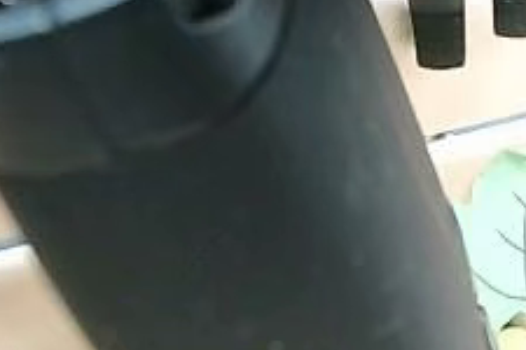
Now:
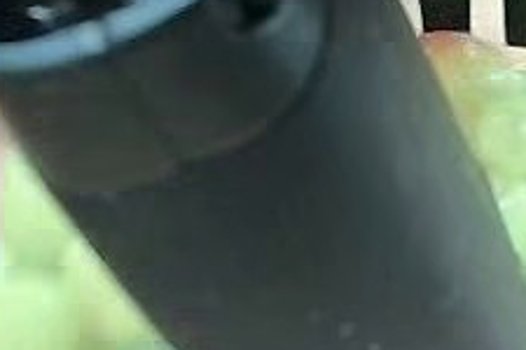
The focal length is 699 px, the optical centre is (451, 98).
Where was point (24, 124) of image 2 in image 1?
on the gripper
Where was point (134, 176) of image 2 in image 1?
on the gripper
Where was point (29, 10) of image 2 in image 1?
on the gripper
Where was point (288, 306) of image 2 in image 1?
on the gripper
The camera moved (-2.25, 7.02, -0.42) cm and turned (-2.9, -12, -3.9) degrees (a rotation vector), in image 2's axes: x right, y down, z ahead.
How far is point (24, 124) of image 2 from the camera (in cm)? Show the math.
Match in image 1: it moves with the camera, so can't triangulate
Depth ~ 5.3 cm
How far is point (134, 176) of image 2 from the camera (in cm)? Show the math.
Match in image 1: it moves with the camera, so can't triangulate
Depth ~ 5.5 cm
